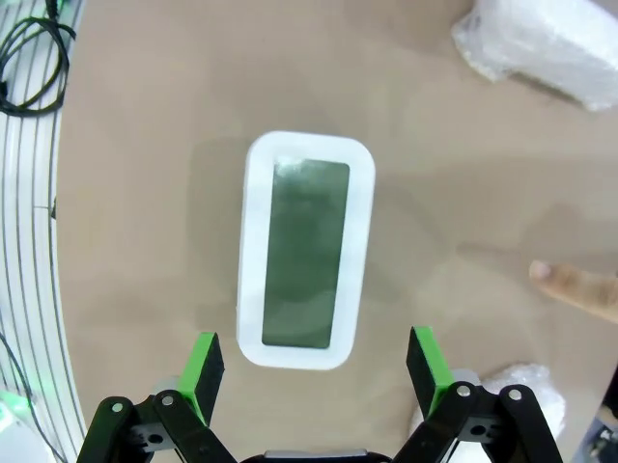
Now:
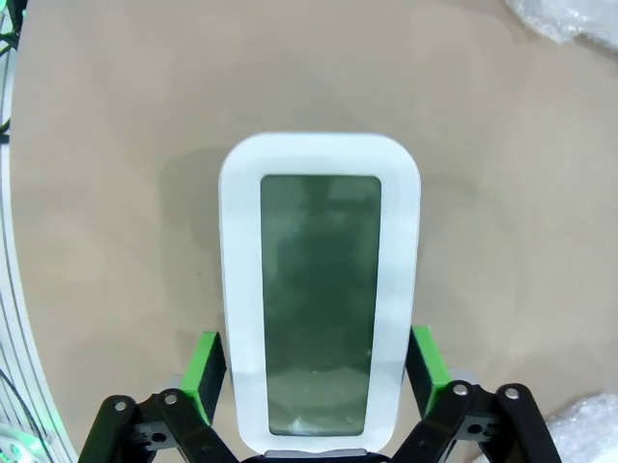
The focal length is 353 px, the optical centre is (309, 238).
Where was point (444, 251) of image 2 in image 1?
[393, 227]
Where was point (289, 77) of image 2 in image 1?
[292, 95]
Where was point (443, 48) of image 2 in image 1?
[404, 82]
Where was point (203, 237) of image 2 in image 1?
[219, 203]
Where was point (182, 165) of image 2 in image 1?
[209, 149]
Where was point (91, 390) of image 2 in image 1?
[104, 329]
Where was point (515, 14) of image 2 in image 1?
[463, 58]
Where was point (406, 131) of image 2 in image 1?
[370, 140]
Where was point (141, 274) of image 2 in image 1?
[167, 229]
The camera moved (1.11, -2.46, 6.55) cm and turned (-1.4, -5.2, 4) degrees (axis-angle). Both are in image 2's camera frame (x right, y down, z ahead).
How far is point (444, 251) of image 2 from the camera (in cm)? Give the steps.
Match in image 1: (393, 227)
Lens distortion: too large to triangulate
Estimated depth ≈ 16.7 cm
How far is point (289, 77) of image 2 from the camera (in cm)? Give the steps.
Match in image 1: (292, 95)
Lens distortion: too large to triangulate
Estimated depth ≈ 15.2 cm
